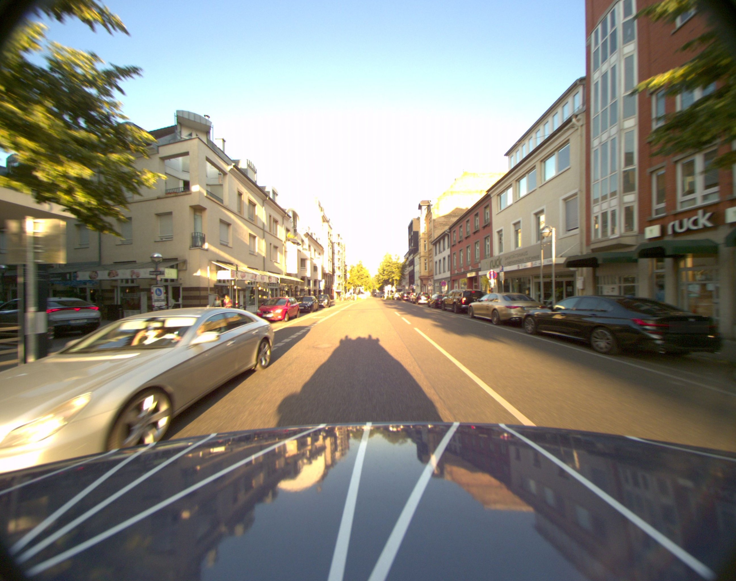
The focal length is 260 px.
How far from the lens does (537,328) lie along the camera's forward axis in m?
8.80

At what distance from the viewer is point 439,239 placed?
125ft

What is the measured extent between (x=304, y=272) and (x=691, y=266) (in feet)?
111

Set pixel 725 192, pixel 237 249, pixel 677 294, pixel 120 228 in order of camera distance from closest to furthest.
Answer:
pixel 120 228
pixel 725 192
pixel 677 294
pixel 237 249

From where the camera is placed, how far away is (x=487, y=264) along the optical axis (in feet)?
65.9

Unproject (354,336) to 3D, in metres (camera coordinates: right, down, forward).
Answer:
(-0.57, 1.60, 9.72)

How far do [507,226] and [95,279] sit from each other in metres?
27.0

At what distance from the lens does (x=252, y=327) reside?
528cm

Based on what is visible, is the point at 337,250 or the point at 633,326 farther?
the point at 337,250

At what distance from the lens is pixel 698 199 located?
26.2 feet

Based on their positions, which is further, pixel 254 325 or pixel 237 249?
pixel 237 249

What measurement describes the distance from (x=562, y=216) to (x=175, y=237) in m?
21.6

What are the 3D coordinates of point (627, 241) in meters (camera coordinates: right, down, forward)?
(9.89, -1.99, 9.91)

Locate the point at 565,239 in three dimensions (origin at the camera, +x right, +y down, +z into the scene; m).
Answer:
(10.26, -2.81, 13.50)

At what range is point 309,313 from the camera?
2225 cm

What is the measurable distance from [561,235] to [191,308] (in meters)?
20.8

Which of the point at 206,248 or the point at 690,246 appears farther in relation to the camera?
the point at 206,248

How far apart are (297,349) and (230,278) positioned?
10037 millimetres

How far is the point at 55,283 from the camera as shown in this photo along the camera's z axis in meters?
16.7

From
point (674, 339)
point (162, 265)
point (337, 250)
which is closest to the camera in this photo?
point (674, 339)

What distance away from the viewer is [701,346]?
5129 millimetres

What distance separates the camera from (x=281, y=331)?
11999mm

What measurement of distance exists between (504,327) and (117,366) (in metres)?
12.6
